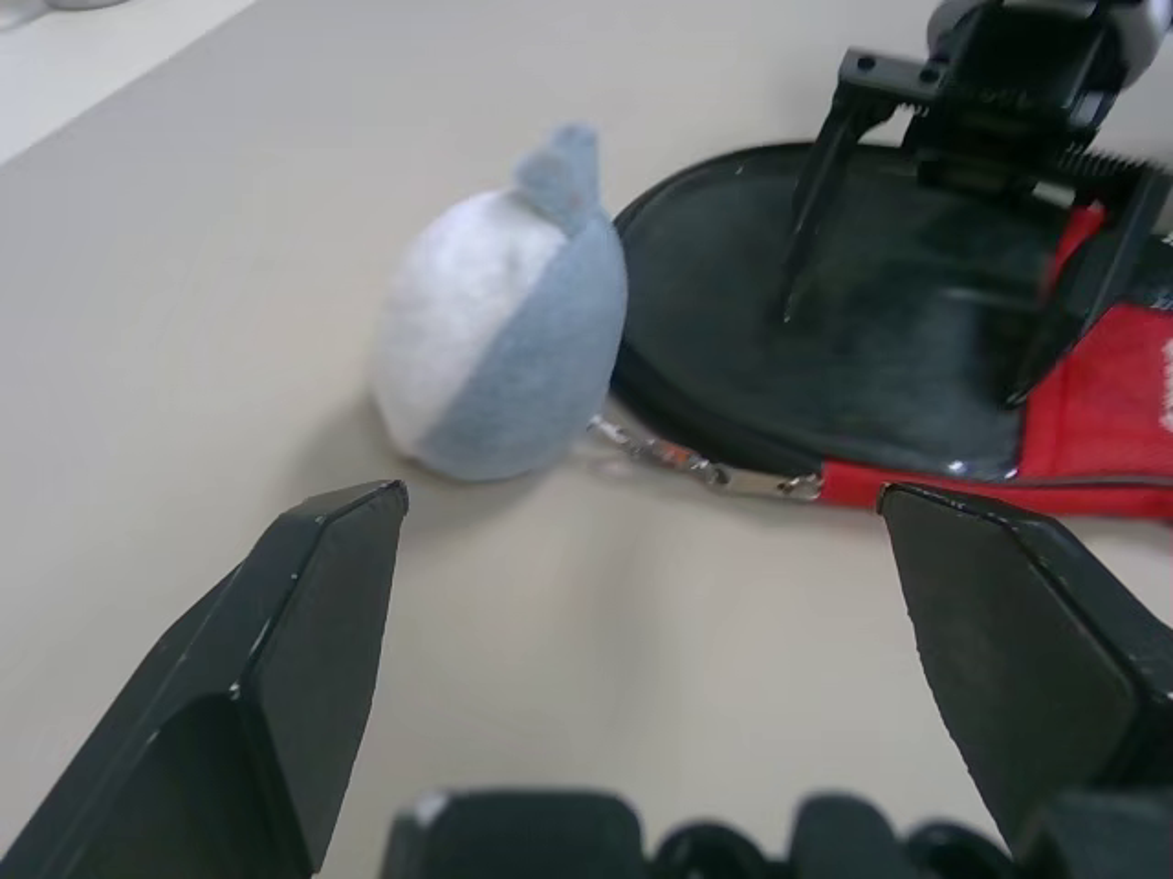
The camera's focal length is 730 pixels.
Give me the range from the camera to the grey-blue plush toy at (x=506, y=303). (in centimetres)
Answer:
Estimated at 16.4 centimeters.
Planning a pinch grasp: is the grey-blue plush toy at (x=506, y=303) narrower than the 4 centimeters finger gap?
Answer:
nope
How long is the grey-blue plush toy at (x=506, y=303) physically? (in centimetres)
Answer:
8.1 centimeters end to end.
